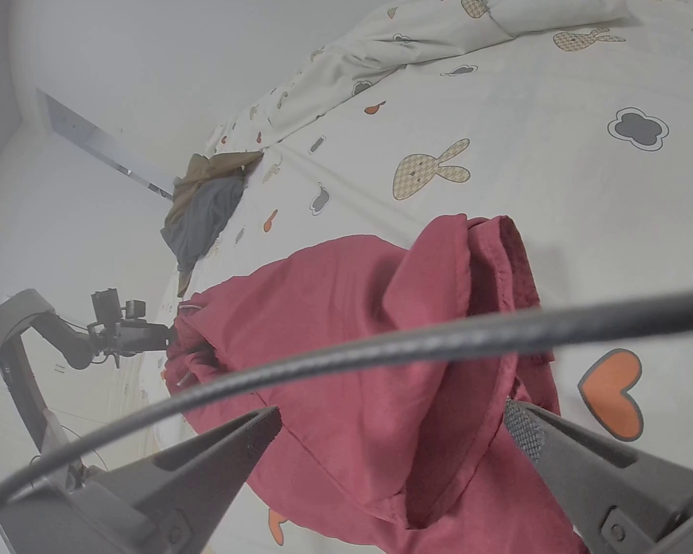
Point (587, 188) lies at roughly 4.3 in from the camera.
Going straight from point (618, 268) to point (235, 110) covers 64.9 in.
In the real scene, point (247, 358) and point (254, 296) are separated by 2.4 in, point to point.
In camera coordinates, point (267, 312) has a depth of 9.1 in.
The actual distance between point (267, 312) and point (353, 56) is close to 19.3 in.
Along the camera's viewing axis, point (254, 296) is 9.8 in out.
The depth at point (247, 358) is 8.5 in.
